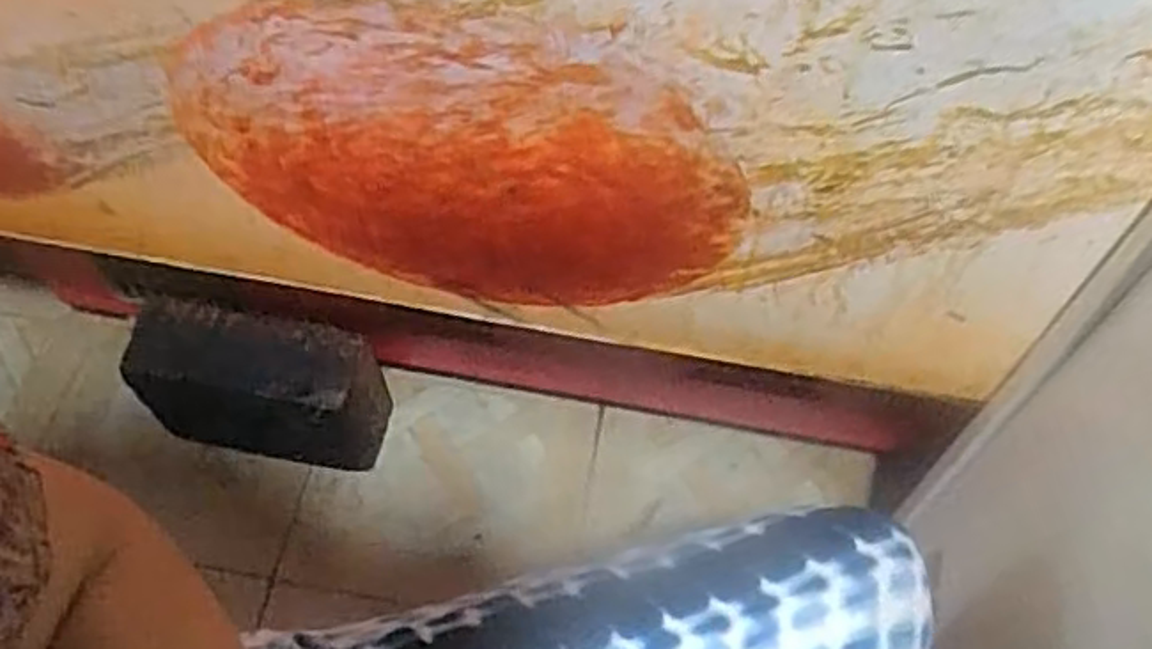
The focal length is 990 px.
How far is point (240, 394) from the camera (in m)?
1.010
